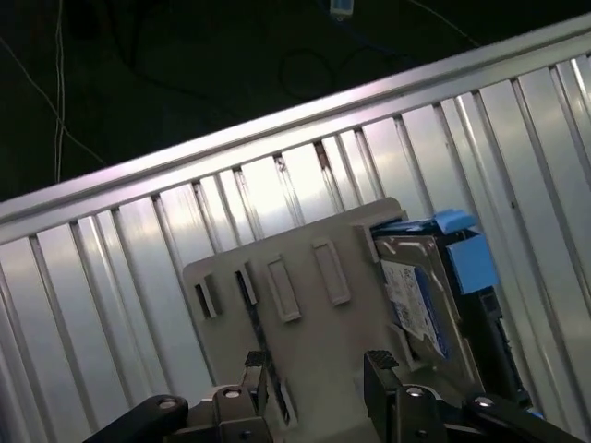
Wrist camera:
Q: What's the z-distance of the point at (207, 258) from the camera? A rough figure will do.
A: Approx. 334mm
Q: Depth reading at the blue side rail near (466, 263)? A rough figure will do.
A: Approx. 184mm
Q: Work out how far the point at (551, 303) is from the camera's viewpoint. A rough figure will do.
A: Approx. 344mm
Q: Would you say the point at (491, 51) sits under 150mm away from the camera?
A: No
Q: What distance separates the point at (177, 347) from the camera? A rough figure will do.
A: Approx. 338mm
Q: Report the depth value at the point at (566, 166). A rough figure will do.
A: Approx. 348mm
